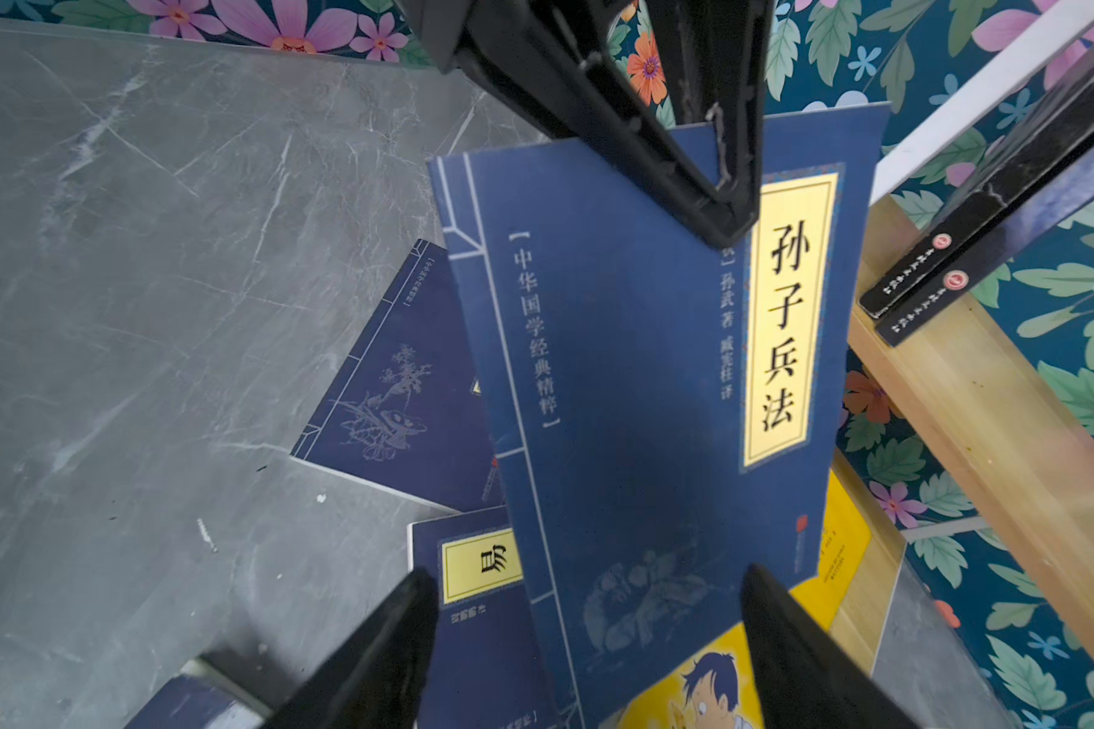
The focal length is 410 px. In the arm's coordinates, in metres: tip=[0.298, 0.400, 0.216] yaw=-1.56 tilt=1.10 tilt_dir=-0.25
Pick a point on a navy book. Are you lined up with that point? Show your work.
Navy book: at (487, 689)
Spot straight below the gripper: (522, 597)
Offset right in the image ~ 0.040 m, after correcting for the viewing angle (in raw pixels, the point is left of the landing spot)
Offset up in the image ~ -0.033 m
Image right, in the arm's axes = (cos(yaw), sin(yaw)) = (cos(-1.56), sin(-1.56)) = (0.011, -1.000)
Image up, in the arm's axes = (-sin(yaw), cos(yaw)) = (1.000, 0.011)
Move = offset right * image right + offset up * image up = 0.040 * (0.011, -1.000) + (-0.033) * (1.000, 0.011) = (-0.033, -0.040) m
Target = tip + move = (0.298, 0.400) + (-0.033, -0.040) = (0.265, 0.360) m
Length of the move = sqrt((-0.033)**2 + (-0.040)**2) = 0.052 m
Lined up (within 0.02 m)? 0.052 >= 0.02, so no
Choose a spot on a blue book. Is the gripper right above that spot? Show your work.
Blue book: at (661, 353)
Spot straight below the gripper: (522, 597)
Offset right in the image ~ 0.020 m
Offset up in the image ~ 0.057 m
Image right, in the arm's axes = (cos(yaw), sin(yaw)) = (cos(-1.56), sin(-1.56)) = (0.011, -1.000)
Image up, in the arm's axes = (-sin(yaw), cos(yaw)) = (1.000, 0.011)
Move = offset right * image right + offset up * image up = 0.020 * (0.011, -1.000) + 0.057 * (1.000, 0.011) = (0.057, -0.019) m
Target = tip + move = (0.298, 0.400) + (0.057, -0.019) = (0.355, 0.381) m
Length of the move = sqrt(0.057**2 + (-0.019)**2) = 0.060 m
Lined up (within 0.02 m)? 0.060 >= 0.02, so no
